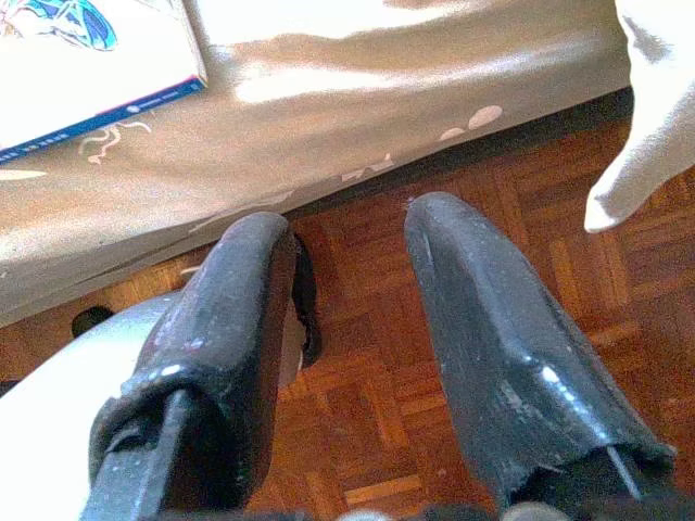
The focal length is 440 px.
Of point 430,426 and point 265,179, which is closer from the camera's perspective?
point 265,179

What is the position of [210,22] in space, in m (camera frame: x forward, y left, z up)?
(0.192, 0.060, 0.106)

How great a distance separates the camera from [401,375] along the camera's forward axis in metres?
0.74

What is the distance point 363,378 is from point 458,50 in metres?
0.63

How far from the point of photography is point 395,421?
2.514 feet

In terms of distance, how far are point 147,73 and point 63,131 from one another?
49mm

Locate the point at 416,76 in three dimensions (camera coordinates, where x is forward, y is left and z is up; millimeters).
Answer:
(214, -35, 91)

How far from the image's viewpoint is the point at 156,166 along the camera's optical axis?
22.1cm

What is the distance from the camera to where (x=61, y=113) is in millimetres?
196

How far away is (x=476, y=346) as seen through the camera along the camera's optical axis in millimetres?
64

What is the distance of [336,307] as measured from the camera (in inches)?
28.72

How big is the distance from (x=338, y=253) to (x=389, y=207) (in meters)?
0.11

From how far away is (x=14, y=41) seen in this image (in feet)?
0.63

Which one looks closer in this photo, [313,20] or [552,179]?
[313,20]

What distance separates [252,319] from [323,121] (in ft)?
0.59

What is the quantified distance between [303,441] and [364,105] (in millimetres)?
715

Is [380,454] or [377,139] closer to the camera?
[377,139]

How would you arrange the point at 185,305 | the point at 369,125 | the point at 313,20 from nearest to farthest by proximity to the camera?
the point at 185,305 < the point at 313,20 < the point at 369,125

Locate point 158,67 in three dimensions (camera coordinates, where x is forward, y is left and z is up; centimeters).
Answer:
(19.3, 8.4, 8.6)

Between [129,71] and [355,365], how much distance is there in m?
0.63

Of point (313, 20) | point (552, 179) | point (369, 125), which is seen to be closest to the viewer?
point (313, 20)

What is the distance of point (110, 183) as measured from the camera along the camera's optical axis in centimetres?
22.2

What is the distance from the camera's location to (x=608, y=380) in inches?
2.26
